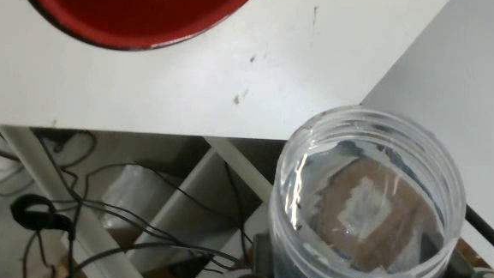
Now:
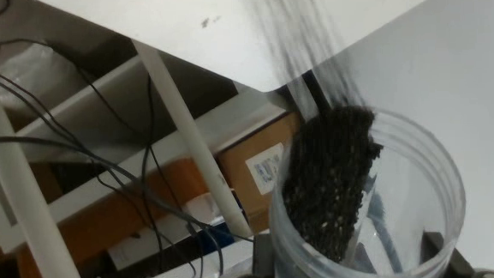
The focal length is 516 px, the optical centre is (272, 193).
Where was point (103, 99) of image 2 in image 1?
[192, 199]
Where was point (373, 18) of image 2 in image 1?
[399, 44]
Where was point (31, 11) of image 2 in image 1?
[115, 141]
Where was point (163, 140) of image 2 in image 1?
[251, 217]
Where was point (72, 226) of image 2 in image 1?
out of view
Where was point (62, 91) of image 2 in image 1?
[159, 200]
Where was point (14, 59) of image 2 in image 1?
[113, 185]
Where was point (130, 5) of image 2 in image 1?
[165, 106]
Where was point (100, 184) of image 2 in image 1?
[208, 274]
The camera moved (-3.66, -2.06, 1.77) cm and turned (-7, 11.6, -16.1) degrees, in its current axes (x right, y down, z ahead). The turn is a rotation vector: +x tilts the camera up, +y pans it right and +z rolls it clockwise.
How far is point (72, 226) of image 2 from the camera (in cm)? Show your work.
Same point in image 1: out of view, so can't triangulate
Depth by eye ~ 125.9 cm
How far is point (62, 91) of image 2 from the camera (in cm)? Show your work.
Same point in image 1: (159, 200)
Lens distortion: small
Corrected for the turn = (159, 200) rotated by (7, -11.6, 16.1) degrees = (54, 86)
Shift in x = 54 - 62 = -8 px, too small to triangulate
Depth by eye ~ 140.6 cm
